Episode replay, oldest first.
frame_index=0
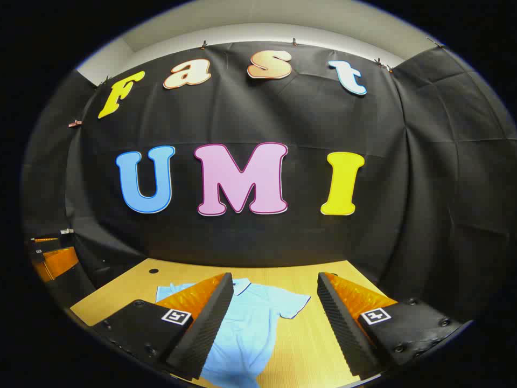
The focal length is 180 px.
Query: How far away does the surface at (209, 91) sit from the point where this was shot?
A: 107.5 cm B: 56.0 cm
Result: B
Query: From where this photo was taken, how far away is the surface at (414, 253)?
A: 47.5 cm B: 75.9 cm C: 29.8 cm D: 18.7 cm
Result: A
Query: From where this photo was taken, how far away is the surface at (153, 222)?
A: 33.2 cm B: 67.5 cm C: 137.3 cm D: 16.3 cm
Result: B
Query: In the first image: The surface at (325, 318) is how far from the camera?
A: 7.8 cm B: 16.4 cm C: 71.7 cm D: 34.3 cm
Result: D
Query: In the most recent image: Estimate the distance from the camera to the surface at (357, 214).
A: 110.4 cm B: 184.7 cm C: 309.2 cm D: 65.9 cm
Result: D
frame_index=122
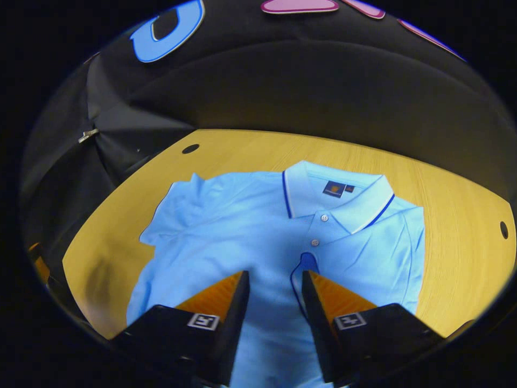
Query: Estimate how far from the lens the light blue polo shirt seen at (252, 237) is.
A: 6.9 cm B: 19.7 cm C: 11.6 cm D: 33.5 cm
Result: B
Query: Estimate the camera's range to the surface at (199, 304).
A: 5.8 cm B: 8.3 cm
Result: B
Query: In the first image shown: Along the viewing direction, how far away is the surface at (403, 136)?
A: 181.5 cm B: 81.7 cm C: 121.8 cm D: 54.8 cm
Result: D
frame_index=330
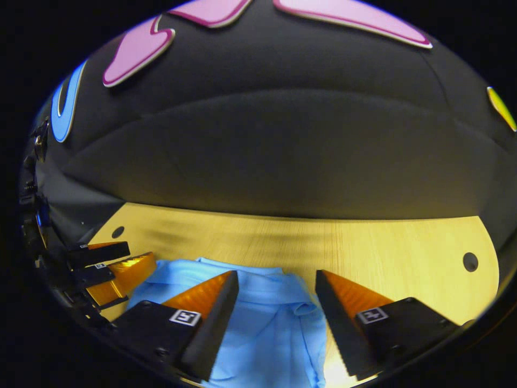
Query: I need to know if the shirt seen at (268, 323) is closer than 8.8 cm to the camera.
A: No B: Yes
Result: A
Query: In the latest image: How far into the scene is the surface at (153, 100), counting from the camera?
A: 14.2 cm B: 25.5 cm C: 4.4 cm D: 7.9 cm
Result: A
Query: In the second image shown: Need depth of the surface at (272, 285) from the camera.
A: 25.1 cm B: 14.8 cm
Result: B
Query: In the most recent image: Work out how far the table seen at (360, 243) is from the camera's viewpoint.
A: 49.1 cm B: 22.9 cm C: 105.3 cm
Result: B
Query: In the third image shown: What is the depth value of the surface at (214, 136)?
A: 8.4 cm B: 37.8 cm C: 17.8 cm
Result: C
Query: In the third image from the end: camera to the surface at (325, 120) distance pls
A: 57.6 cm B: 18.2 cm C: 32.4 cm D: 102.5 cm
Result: A
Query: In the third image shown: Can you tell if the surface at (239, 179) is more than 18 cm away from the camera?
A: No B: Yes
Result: B
